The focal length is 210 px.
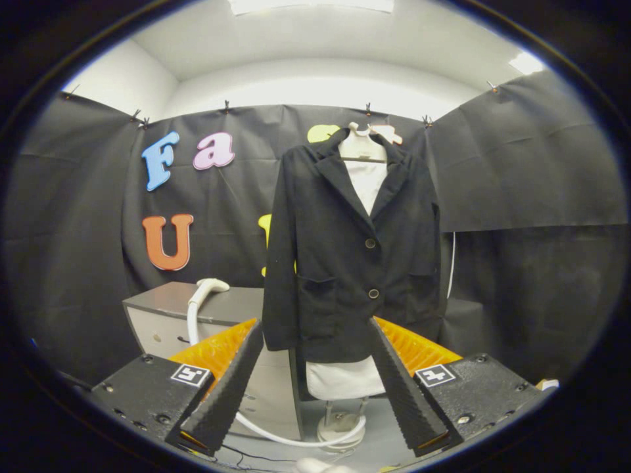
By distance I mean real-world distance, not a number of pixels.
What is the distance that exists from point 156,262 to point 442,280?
1436 millimetres

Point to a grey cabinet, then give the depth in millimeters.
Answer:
(164,301), 468 millimeters

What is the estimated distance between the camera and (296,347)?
1.400 ft

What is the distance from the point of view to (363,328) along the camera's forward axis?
0.406 metres

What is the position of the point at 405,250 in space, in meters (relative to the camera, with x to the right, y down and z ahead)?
(0.202, 0.036, 0.447)

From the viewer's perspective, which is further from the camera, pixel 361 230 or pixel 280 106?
pixel 280 106

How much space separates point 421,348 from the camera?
9.2 cm

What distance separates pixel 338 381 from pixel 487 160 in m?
1.016

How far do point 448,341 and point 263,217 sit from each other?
118.3cm

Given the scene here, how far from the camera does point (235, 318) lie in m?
0.438

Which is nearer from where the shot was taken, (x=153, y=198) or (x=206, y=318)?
(x=206, y=318)

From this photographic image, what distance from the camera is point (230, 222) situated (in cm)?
87.4

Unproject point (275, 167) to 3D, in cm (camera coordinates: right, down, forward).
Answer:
(-17.6, -34.8, 88.2)

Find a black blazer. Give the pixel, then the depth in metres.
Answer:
(352, 249), 0.431 metres

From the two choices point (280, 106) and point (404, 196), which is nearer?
point (404, 196)

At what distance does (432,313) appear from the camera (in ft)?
1.405

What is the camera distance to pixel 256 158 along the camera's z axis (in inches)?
34.09

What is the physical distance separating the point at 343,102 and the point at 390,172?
2.695ft

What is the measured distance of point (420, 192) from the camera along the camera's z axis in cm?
47.7
